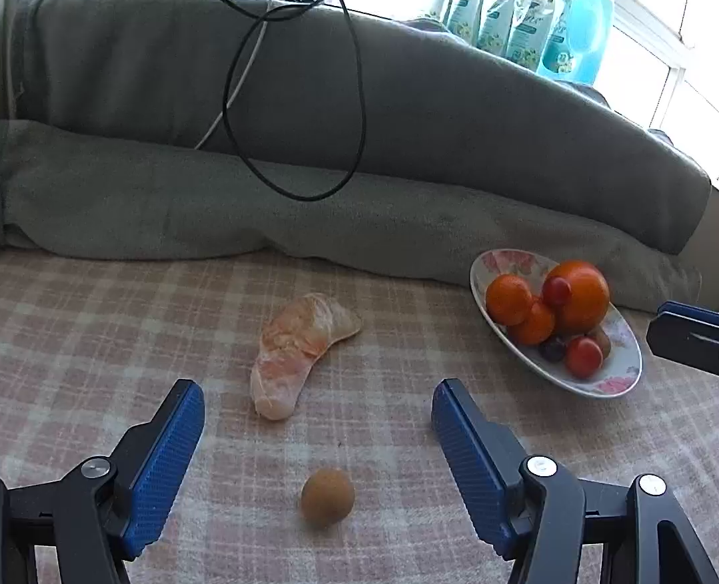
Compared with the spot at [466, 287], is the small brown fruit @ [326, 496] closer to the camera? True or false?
True.

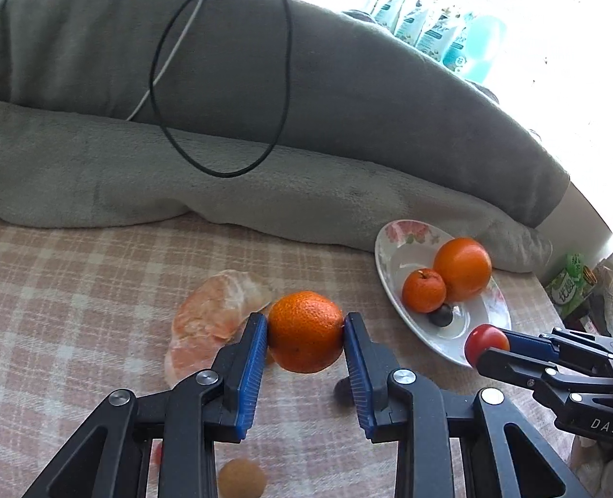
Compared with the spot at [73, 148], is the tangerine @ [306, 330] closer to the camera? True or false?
True.

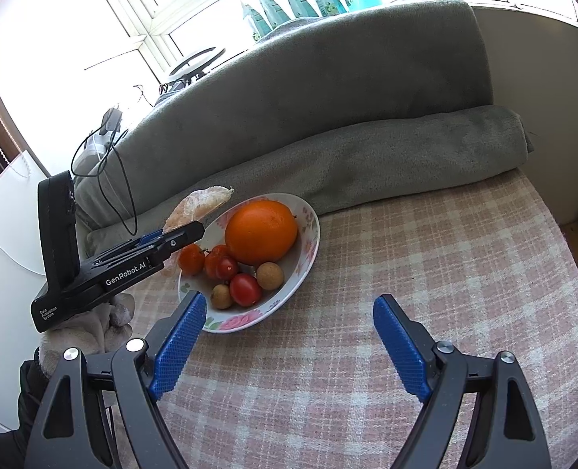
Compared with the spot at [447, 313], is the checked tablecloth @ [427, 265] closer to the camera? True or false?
False.

